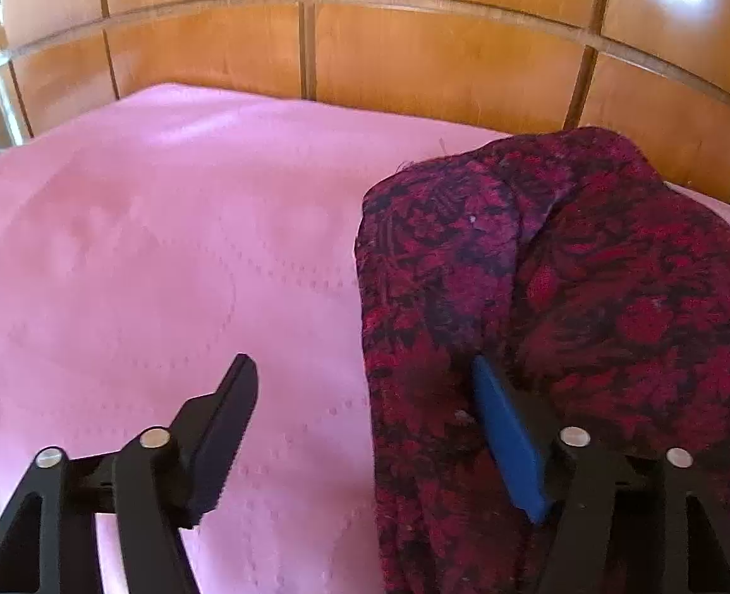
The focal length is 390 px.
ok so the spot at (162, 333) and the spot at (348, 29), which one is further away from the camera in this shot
the spot at (348, 29)
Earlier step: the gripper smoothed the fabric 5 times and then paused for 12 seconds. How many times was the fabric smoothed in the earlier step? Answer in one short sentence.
The fabric was smoothed 5 times.
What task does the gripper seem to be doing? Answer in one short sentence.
It seems to be handling or folding a piece of cloth.
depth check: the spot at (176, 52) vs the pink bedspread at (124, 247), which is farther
the spot at (176, 52)
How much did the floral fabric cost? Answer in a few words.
Can't tell from the photo.
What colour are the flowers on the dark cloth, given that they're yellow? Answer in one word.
Red
